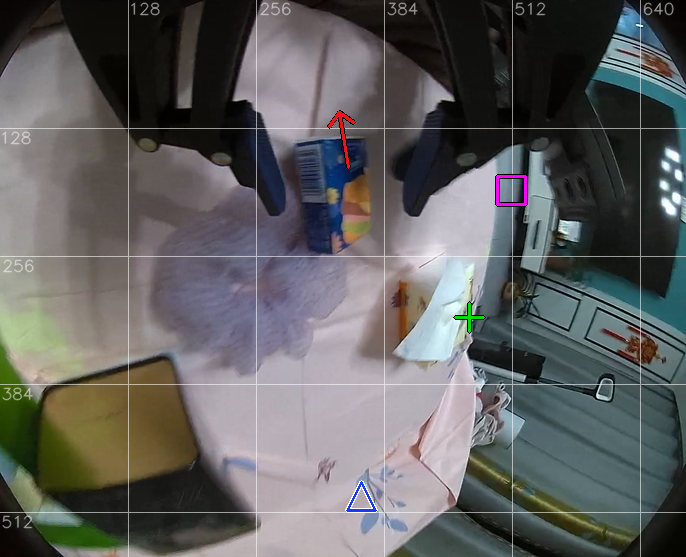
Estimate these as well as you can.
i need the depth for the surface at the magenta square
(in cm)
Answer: approx. 159.7 cm
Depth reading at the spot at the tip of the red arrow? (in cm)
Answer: approx. 16.7 cm
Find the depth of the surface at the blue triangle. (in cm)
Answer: approx. 39.5 cm
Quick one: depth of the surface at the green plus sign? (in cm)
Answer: approx. 45.4 cm
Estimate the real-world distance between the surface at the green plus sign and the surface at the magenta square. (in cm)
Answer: approx. 169.3 cm
